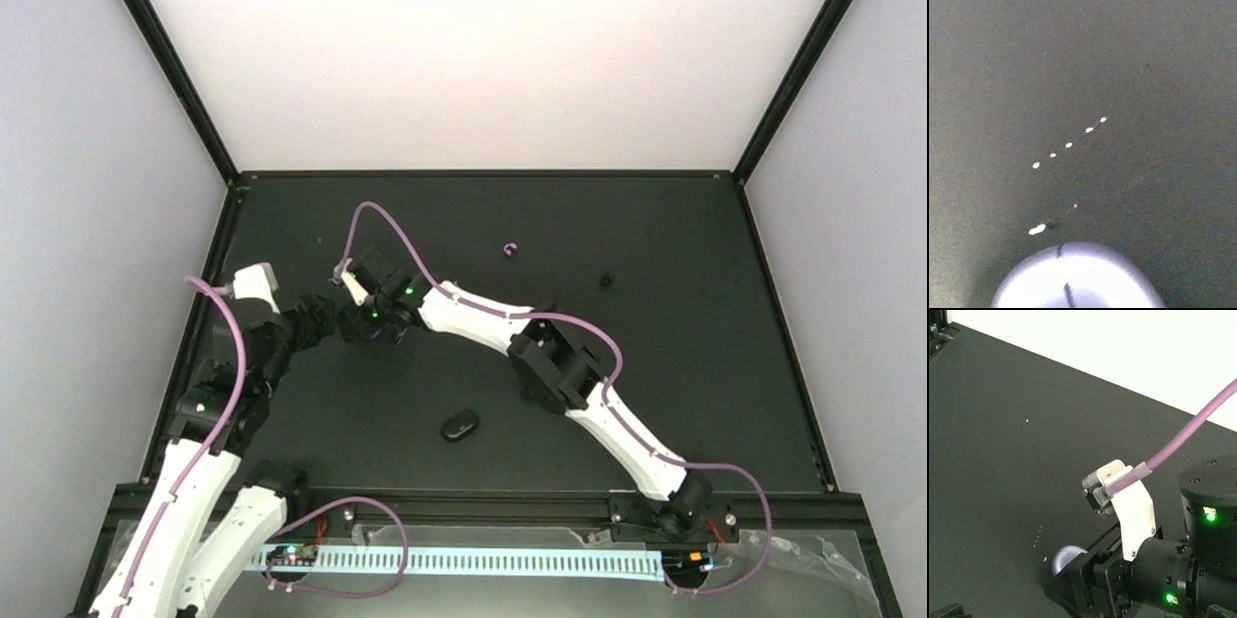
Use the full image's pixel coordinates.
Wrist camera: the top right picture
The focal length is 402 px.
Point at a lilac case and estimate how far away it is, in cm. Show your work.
Position in the image: (1080, 297)
Edge pixels: (996, 292), (1156, 292)
Span in the image = 1156 - 996 = 160 px
True span ≈ 4.3 cm
Distance from the camera = focal length · true span / span in the image = 402 · 4.3 / 160 = 10.8 cm
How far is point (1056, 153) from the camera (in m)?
0.132
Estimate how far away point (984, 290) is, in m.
0.125
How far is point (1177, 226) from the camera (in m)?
0.118
